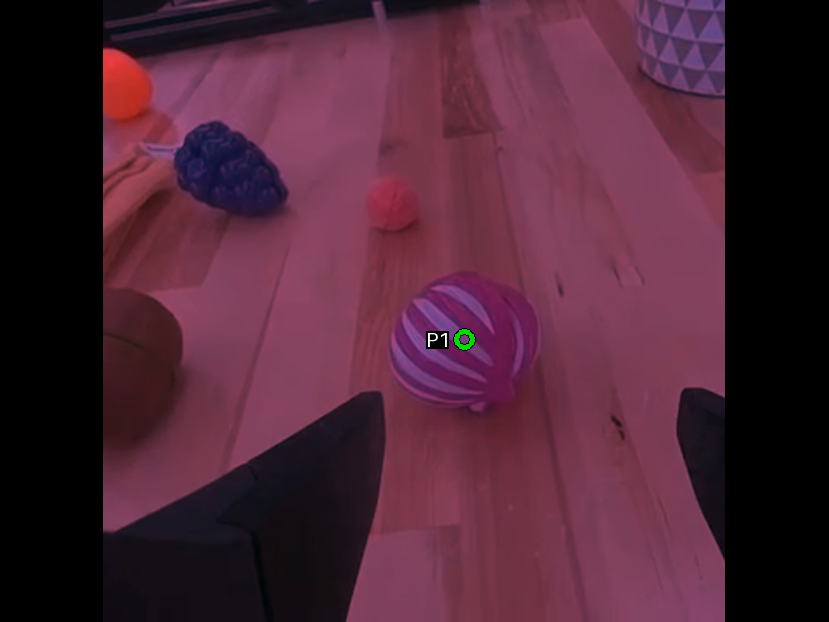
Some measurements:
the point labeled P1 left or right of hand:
left
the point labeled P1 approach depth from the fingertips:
0.074 meters
